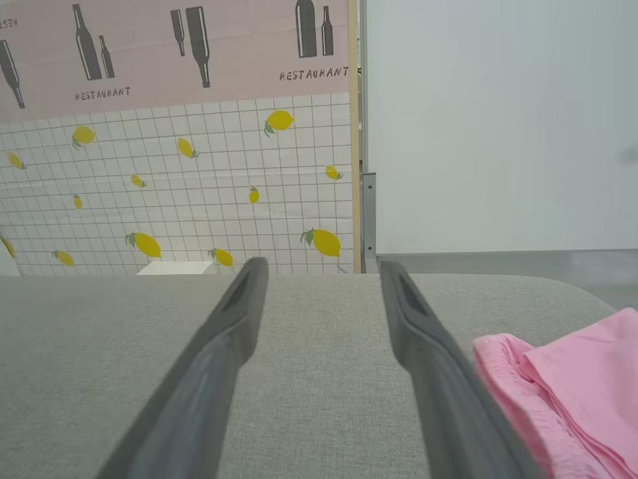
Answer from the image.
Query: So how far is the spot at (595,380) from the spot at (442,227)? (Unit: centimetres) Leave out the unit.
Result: 88.9
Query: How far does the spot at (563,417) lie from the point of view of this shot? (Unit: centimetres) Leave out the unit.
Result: 22.1
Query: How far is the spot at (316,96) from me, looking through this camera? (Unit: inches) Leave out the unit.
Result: 33.2
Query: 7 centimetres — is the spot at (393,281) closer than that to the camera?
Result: No
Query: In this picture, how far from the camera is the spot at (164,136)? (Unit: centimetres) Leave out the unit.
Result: 92.9
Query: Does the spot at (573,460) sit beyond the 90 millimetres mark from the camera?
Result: Yes
